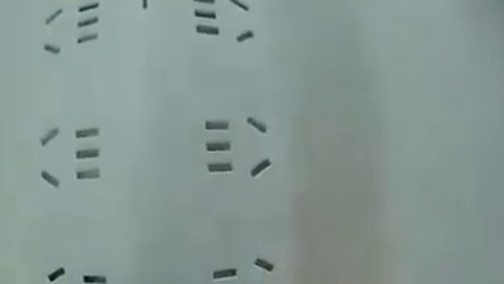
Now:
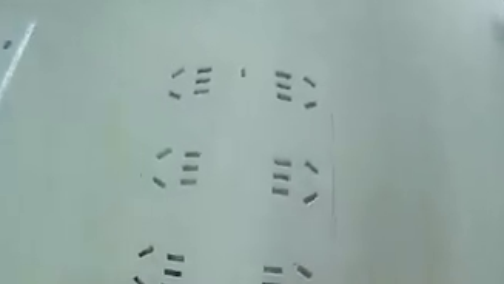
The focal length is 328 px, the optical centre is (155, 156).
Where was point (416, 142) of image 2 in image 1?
[380, 74]
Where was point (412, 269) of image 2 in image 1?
[385, 226]
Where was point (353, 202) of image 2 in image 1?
[312, 157]
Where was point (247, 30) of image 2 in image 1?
out of view
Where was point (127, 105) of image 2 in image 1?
[5, 69]
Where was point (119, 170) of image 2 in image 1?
[8, 159]
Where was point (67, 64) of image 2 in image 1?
out of view
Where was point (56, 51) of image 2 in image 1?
out of view
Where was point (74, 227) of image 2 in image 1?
out of view
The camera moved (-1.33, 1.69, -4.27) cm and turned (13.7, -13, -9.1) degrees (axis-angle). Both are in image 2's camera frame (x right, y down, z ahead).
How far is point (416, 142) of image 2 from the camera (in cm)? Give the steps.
Match in image 1: (380, 74)
Lens distortion: too large to triangulate
Estimated depth ≈ 15.0 cm
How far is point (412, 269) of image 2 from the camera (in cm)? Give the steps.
Match in image 1: (385, 226)
Lens distortion: too large to triangulate
Estimated depth ≈ 12.7 cm
